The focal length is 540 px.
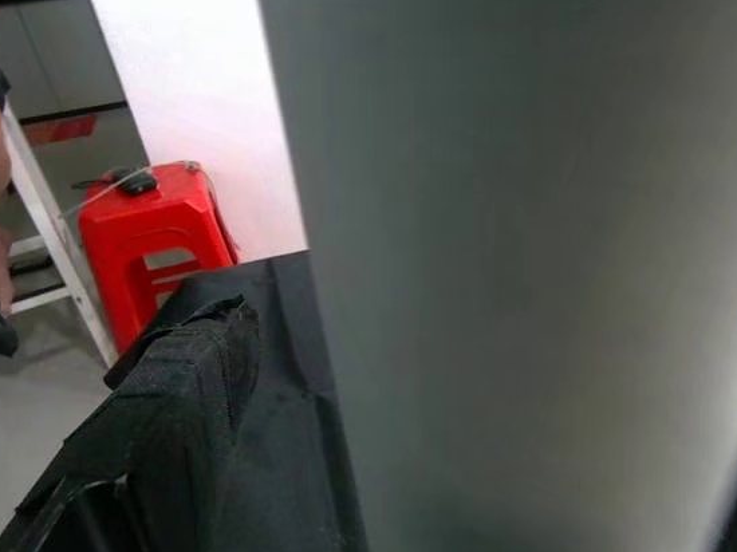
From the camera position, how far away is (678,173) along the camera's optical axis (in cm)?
5.8

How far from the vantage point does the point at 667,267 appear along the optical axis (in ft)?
0.21

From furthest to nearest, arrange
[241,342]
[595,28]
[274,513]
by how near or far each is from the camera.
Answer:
[274,513], [241,342], [595,28]

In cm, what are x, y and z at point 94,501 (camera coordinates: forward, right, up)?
(6.2, -3.0, -2.5)

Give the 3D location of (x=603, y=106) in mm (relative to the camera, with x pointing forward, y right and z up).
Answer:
(56, 25, 18)

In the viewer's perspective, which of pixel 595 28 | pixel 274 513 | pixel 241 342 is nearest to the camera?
pixel 595 28

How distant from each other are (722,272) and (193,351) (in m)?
0.07

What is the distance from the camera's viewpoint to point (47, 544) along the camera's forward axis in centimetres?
5.8

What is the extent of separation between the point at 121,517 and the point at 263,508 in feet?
0.70

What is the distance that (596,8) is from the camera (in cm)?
5.2

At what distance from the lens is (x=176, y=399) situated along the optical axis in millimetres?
72

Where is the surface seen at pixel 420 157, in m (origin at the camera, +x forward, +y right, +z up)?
(0.063, 0.006, 0.014)

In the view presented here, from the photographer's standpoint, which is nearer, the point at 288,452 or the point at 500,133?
the point at 500,133

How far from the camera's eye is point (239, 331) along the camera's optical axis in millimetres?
87

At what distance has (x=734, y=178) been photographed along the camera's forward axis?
0.195 feet

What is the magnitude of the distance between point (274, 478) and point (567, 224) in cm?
24.7

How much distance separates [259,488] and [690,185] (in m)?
0.26

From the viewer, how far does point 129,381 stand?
0.08 m

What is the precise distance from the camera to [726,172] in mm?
59

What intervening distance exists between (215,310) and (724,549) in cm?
8.3

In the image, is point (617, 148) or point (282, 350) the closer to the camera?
point (617, 148)

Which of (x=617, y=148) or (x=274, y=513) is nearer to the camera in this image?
(x=617, y=148)

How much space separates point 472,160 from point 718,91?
2.7 cm
